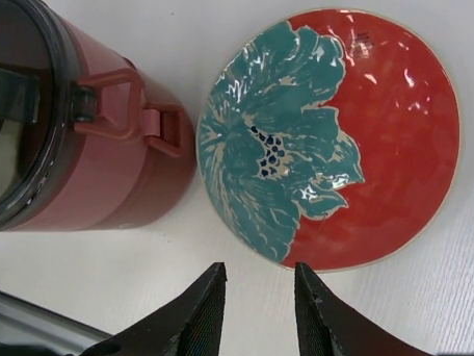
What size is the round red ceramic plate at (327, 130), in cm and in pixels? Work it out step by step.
Real size ≈ 21.0 cm
Edge pixels: (328, 9), (328, 269)
Size in pixels = 269 - 9 = 260 px
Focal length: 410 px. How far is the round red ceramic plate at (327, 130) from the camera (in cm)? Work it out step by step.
Distance from the camera = focal length · real size / size in pixels = 410 · 21.0 / 260 = 33.1 cm
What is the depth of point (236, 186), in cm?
35.6
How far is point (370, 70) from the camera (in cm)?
33.1
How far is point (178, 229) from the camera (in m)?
0.39
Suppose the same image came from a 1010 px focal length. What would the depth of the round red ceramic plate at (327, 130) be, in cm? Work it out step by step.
Distance from the camera = focal length · real size / size in pixels = 1010 · 21.0 / 260 = 81.6 cm
